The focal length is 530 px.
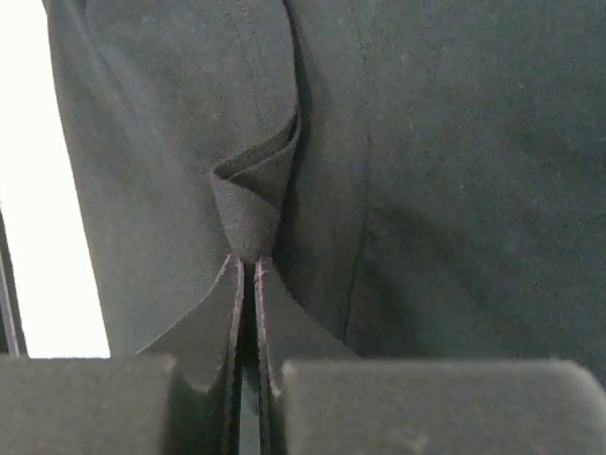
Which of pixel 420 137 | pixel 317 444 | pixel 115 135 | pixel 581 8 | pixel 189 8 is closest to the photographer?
pixel 317 444

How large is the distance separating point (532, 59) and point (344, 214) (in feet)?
0.222

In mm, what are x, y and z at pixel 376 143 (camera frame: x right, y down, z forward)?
(22, -26, 162)

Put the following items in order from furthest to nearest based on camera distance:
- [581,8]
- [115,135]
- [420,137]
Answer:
[115,135] → [420,137] → [581,8]

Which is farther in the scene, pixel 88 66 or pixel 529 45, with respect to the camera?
pixel 88 66

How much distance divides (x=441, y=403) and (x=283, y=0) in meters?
0.167

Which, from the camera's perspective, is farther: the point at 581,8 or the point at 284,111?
the point at 284,111

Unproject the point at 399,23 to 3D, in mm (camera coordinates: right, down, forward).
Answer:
(28, -60, 155)

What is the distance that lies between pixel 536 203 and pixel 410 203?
0.034 m

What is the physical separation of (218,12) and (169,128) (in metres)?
0.047

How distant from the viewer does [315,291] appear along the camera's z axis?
0.174m

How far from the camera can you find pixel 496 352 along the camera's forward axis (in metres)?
0.151

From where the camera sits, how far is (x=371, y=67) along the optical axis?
6.33 inches

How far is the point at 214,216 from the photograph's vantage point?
0.646 feet

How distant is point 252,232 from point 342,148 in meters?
0.040

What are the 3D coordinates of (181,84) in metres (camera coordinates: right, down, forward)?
(-0.046, -0.054, 0.194)

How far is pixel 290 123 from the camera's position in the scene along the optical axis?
170mm

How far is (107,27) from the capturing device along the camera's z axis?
21.1 centimetres

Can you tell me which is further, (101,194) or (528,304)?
(101,194)

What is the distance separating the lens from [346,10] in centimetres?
16.4

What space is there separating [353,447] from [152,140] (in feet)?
0.643

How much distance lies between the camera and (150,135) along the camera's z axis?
0.211 m

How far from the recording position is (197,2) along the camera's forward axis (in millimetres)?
189
